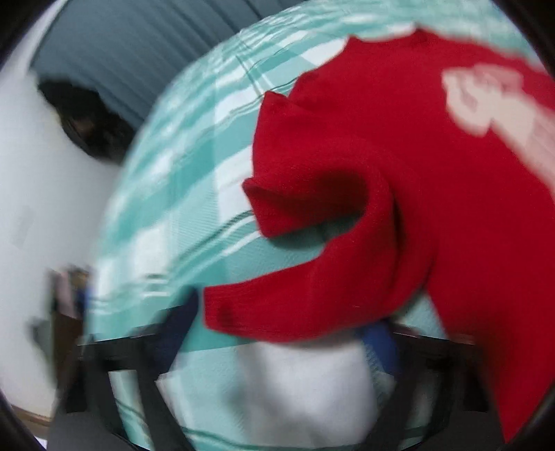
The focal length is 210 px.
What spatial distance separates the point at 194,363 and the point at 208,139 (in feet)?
0.950

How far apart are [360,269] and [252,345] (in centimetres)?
9.1

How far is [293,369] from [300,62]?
0.405 metres

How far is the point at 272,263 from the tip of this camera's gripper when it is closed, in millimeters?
19

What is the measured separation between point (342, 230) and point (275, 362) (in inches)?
3.66

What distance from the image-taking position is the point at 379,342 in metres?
0.076

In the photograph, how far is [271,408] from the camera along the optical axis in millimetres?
100

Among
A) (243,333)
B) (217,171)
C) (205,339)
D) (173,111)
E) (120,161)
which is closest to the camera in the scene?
(243,333)

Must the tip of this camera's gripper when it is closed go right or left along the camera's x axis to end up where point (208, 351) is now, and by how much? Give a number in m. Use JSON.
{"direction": "left", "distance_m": 0.052}

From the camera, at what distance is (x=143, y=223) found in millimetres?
299

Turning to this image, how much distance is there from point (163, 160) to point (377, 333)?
428mm

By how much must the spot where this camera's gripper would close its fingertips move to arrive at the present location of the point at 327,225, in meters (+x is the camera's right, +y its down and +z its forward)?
(0.034, -0.037, 0.005)

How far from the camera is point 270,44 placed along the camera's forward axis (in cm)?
42.7

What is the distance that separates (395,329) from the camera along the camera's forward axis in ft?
0.246

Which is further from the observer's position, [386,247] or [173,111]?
[173,111]

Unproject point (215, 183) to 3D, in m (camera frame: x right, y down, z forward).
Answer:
(-0.067, -0.052, 0.231)

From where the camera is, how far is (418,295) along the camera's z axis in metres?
0.086

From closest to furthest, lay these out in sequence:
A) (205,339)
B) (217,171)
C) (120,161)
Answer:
(205,339) < (217,171) < (120,161)

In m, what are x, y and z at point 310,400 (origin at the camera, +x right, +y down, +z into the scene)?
(0.020, 0.099, 0.093)

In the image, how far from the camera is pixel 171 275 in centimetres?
21.4

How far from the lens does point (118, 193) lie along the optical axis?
45.8cm

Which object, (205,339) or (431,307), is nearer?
(431,307)

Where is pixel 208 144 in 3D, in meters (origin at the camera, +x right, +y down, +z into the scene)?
(-0.096, -0.122, 0.284)

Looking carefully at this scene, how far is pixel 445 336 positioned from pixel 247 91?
40.4cm

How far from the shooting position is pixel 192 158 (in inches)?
11.54

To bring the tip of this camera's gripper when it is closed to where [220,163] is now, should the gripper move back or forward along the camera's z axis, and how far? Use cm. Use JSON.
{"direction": "forward", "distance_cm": 11.2}

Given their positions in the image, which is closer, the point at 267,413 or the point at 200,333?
the point at 267,413
